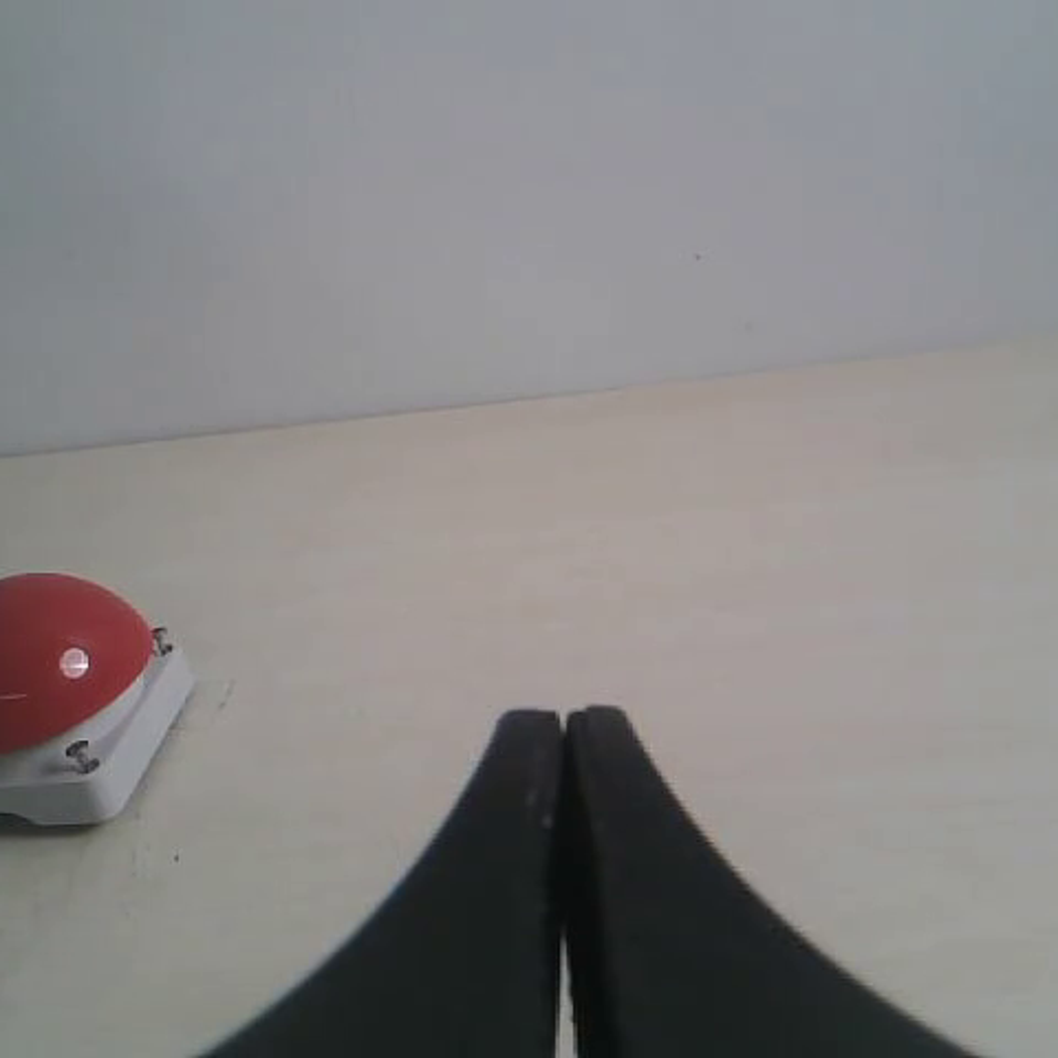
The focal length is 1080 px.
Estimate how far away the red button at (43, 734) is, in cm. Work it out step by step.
Physical span ≈ 9.2 cm
Endpoints: (34, 573), (49, 826)
Apparent span = sqrt((49 - 34)^2 + (826 - 573)^2) = 253 px
Depth = focal length * physical span / apparent span = 1080 * 9.2 / 253 = 39.3 cm
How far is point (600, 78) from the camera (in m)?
0.57
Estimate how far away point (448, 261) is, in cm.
62.7
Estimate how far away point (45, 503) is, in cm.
62.8
